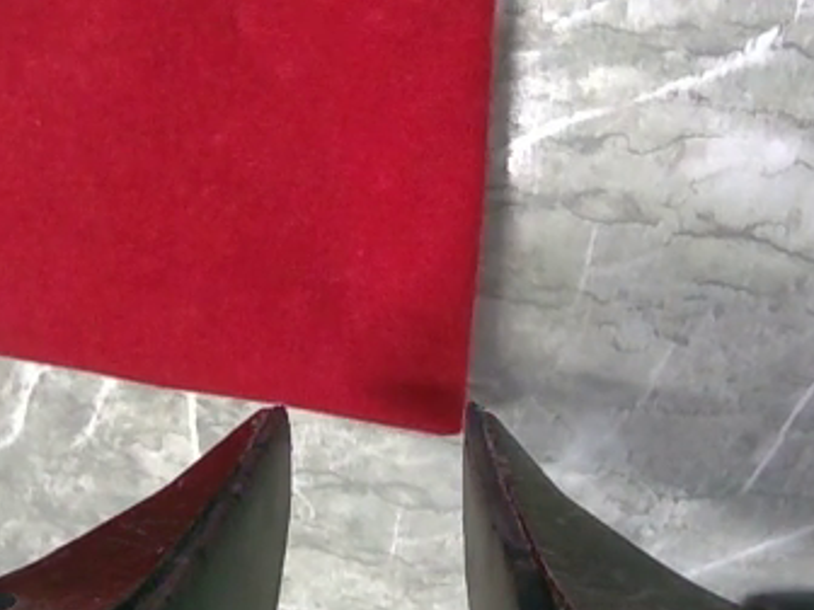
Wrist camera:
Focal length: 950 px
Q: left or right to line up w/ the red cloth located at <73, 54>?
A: To center on the red cloth located at <73, 54>, the arm must translate left.
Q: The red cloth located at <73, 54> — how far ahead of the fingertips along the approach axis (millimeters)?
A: For the fingertips to be even with the red cloth located at <73, 54>, the arm must advance 69 mm.
